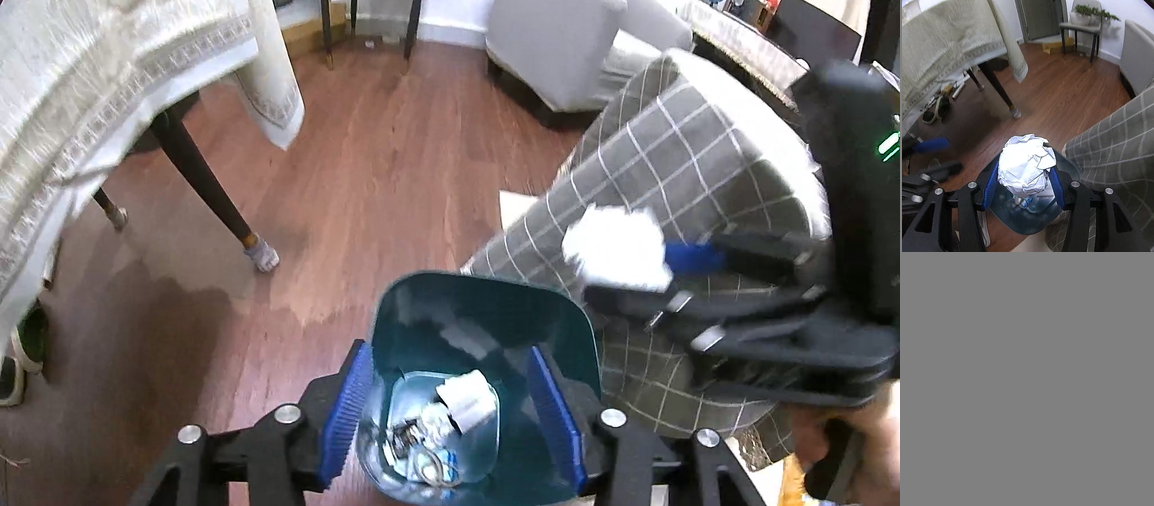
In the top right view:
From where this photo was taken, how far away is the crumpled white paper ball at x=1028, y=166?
Estimated at 10 cm.
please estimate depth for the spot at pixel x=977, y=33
I'd say 26 cm.
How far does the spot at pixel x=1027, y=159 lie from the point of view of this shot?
Roughly 10 cm.
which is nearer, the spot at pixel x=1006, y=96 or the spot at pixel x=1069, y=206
Should be the spot at pixel x=1069, y=206.
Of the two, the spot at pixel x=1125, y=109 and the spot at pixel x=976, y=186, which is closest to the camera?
the spot at pixel x=976, y=186
